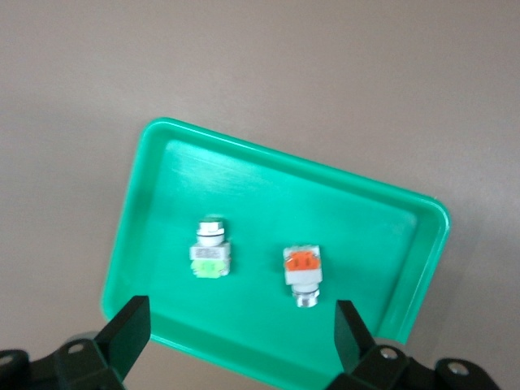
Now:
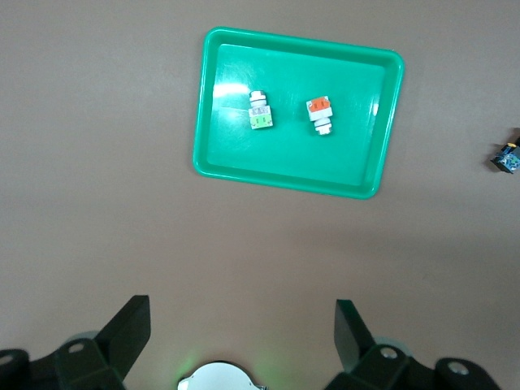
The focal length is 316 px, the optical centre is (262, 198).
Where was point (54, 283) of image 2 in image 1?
out of view
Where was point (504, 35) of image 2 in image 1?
out of view
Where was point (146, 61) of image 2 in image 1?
[62, 143]
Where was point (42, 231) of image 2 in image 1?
out of view
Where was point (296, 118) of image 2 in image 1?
[268, 265]
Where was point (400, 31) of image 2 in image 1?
[450, 165]
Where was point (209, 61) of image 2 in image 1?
[146, 162]
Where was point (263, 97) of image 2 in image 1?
[219, 232]
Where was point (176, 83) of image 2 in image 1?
[100, 181]
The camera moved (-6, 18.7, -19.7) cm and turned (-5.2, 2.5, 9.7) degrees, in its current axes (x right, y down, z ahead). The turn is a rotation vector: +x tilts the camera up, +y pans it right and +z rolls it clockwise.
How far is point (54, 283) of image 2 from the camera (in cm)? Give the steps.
Same point in image 1: out of view, so can't triangulate
Depth by eye ≈ 65.6 cm
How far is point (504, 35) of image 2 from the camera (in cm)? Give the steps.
Same point in image 1: out of view, so can't triangulate
Depth by eye ≈ 52.4 cm
